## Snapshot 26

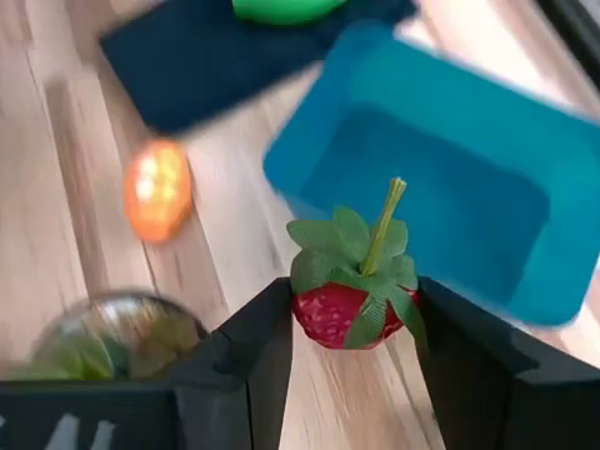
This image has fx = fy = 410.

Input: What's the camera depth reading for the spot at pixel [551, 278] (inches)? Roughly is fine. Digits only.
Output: 9
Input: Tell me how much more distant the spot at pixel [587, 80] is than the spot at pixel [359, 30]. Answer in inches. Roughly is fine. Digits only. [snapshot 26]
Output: 2
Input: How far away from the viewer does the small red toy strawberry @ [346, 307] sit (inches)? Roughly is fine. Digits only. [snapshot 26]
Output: 4
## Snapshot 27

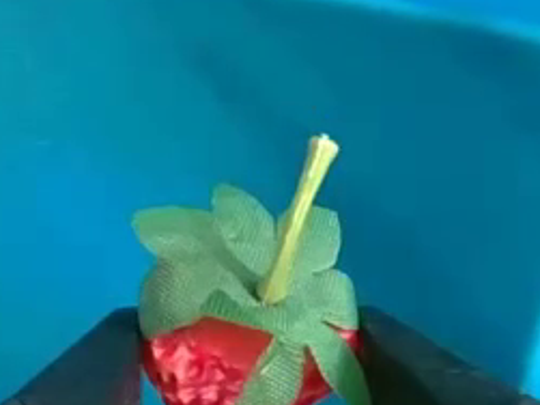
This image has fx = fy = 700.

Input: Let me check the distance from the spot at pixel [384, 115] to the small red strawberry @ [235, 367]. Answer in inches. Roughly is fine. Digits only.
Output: 3
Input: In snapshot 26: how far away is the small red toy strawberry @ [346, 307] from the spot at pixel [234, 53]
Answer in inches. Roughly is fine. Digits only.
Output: 11
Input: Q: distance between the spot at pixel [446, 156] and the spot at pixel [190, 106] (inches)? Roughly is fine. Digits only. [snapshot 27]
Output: 2
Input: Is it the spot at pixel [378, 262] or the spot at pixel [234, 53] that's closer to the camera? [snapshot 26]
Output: spot at pixel [378, 262]
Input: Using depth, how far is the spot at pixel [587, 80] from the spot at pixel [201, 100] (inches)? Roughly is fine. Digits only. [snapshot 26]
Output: 12
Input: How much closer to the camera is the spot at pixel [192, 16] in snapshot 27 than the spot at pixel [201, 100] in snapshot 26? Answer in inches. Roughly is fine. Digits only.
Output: 7
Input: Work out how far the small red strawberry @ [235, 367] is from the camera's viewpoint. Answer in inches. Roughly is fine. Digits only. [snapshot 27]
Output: 4
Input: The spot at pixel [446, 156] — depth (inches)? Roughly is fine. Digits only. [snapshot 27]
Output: 6
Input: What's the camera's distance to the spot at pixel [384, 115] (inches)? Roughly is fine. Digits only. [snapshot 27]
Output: 6
